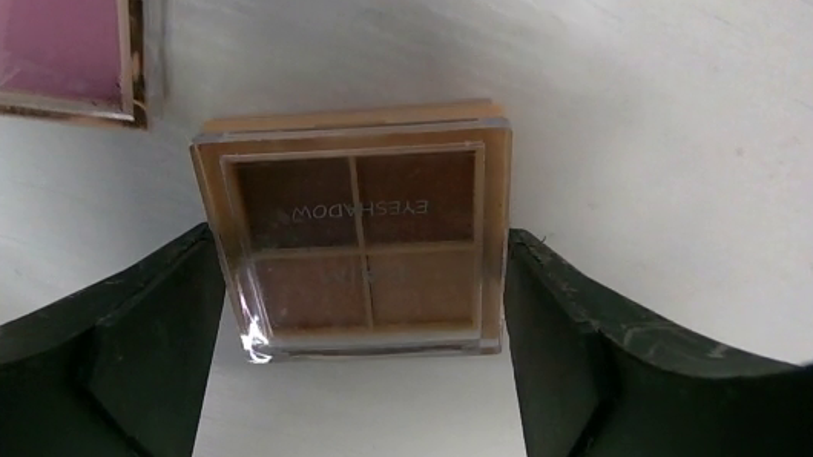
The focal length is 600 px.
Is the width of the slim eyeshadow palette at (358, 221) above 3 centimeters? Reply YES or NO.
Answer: YES.
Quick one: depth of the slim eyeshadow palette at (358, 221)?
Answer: 13.2 centimeters.
